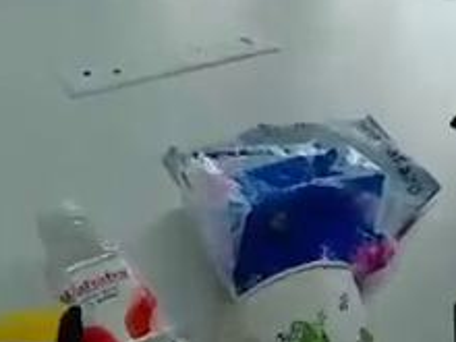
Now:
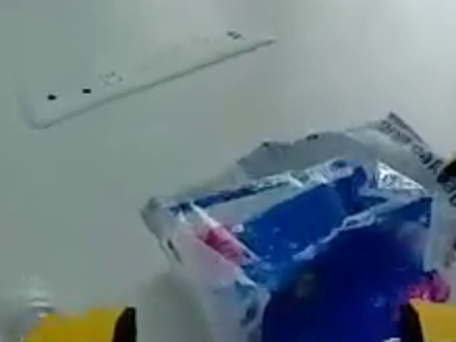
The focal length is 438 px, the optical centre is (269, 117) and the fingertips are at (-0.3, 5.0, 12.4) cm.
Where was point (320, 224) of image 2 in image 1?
[296, 180]
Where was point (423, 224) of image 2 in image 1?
[376, 195]
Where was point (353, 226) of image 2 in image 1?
[320, 184]
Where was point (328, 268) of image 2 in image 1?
[297, 210]
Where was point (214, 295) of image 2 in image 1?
[213, 211]
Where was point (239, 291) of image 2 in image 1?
[231, 207]
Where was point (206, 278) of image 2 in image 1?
[208, 203]
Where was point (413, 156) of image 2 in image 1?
[381, 150]
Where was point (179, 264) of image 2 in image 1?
[189, 192]
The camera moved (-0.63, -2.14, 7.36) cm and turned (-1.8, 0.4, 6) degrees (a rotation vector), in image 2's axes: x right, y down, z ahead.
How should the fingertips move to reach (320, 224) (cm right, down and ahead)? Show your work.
Same point in image 1: (296, 180)
Lens distortion: small
Without the rotation = (296, 180) rotated by (1.8, -0.4, -6) degrees = (299, 163)
Parallax in y = 163 - 224 = -61 px
Pixels from centre = 163 - 117 = 46 px
Depth = (focal length * move down - pixels from centre * move ahead) / parallax = (438 * (-2.14) - 46 * 7.36) / (-61) = (-937.32 - 338.56) / (-61) = -1275.88 / (-61) = 20.9 cm
Right of the camera ~ 2.5 cm
Down from the camera ~ 5.3 cm
Offset = (right, down, depth) - fingertips = (2.5, 5.3, 20.9) - (-0.3, 5.0, 12.4) = (2.8, 0.3, 8.5) cm
Would closing now pinch that exact spot? no
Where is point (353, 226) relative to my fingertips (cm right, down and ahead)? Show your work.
Same point in image 1: (320, 184)
Lens distortion: small
Without the rotation = (320, 184) rotated by (1.8, -0.4, -6) degrees = (323, 164)
Parallax in y = 164 - 226 = -62 px
Pixels from centre = 164 - 117 = 47 px
Depth = (focal length * move down - pixels from centre * move ahead) / parallax = (438 * (-2.14) - 47 * 7.36) / (-62) = (-937.32 - 345.92) / (-62) = -1283.24 / (-62) = 20.7 cm
Right of the camera ~ 4.1 cm
Down from the camera ~ 5.3 cm
Offset = (right, down, depth) - fingertips = (4.1, 5.3, 20.7) - (-0.3, 5.0, 12.4) = (4.4, 0.3, 8.3) cm
Would closing now pinch that exact spot? no
